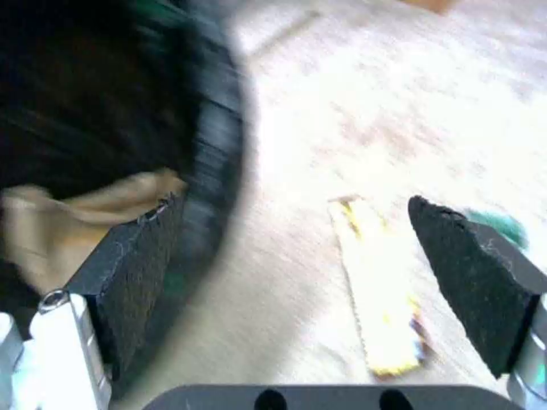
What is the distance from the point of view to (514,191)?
1.445 feet

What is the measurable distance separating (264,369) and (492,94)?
2.060 ft

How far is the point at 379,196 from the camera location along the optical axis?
44.5 cm

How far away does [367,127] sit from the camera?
0.543 metres

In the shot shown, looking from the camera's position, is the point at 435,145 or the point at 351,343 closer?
the point at 351,343

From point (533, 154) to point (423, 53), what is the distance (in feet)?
1.024

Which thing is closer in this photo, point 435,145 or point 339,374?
point 339,374

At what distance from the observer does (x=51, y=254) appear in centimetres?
25.4

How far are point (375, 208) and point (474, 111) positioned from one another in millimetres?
309

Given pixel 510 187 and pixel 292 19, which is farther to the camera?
pixel 292 19

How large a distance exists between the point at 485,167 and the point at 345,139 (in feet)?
0.778

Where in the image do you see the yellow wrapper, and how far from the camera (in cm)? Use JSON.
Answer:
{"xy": [378, 285], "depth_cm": 35.6}

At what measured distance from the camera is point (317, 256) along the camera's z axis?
0.392 meters

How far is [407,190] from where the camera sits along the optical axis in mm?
450

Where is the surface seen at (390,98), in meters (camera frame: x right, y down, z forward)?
(0.248, -0.171, 0.592)

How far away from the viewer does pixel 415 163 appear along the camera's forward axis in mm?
483

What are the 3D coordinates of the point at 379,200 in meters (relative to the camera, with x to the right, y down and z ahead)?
(0.168, -0.005, 0.442)

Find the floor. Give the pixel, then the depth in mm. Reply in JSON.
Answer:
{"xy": [354, 114], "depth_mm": 567}

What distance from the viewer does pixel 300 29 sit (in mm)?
791
